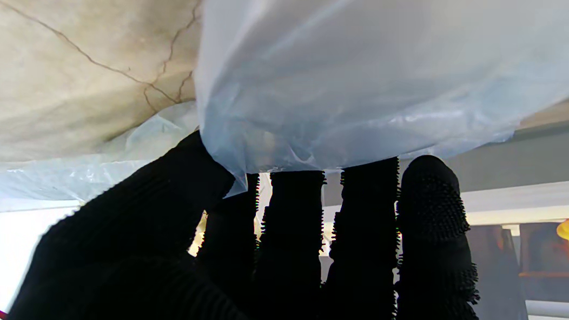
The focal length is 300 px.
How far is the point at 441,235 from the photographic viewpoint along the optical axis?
3.74 inches

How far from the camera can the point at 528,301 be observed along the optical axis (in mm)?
399

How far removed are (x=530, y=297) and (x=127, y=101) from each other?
1.749ft

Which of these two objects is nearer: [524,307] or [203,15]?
[203,15]

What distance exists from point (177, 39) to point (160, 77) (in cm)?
3.3

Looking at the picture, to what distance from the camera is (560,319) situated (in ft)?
1.236

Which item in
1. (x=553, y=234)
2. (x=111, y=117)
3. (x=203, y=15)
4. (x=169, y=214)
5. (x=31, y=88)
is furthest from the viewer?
(x=553, y=234)

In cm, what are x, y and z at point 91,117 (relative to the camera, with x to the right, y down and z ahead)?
(-11.4, -2.5, 17.4)

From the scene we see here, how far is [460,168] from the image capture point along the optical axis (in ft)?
1.592

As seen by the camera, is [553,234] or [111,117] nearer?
[111,117]

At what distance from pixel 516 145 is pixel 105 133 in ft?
1.752

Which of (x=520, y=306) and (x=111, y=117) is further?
(x=520, y=306)

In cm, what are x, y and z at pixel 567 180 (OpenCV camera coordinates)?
(39.0, 2.7, 40.1)

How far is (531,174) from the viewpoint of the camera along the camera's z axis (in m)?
0.427

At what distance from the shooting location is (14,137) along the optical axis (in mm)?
194

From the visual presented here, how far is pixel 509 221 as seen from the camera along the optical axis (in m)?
0.430

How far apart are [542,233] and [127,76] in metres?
0.527

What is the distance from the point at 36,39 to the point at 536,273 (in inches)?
22.07

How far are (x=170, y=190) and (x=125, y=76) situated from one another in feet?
0.272

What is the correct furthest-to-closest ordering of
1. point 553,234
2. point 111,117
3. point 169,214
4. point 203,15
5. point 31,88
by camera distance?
point 553,234 > point 111,117 > point 31,88 > point 203,15 > point 169,214

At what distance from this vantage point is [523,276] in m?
0.407

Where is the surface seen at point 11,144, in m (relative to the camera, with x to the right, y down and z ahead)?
(-0.195, -0.011, 0.209)

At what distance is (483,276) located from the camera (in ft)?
1.427
